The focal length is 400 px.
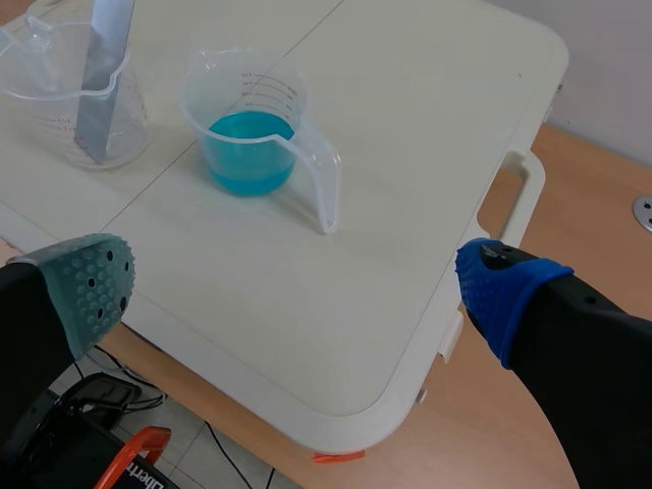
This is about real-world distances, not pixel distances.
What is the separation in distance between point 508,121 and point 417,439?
1.234ft

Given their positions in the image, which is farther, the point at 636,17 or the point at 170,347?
the point at 636,17

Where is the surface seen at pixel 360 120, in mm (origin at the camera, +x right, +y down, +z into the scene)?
(28, -121, 395)

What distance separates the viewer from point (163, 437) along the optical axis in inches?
18.75

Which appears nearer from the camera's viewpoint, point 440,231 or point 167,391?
point 440,231

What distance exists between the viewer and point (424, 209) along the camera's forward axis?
353mm

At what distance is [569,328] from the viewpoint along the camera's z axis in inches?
2.96

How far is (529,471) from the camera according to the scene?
1.526ft

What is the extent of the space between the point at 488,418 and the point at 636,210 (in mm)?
449

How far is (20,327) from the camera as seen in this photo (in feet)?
0.255

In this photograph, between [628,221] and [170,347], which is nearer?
[170,347]

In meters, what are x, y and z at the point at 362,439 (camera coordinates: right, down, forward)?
(0.020, 0.131, 0.262)

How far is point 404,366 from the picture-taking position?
0.943 ft

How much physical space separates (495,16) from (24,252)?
56.1 cm

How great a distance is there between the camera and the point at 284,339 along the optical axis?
0.290 m

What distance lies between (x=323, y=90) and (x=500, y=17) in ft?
0.872

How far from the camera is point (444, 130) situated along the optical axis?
0.398 m
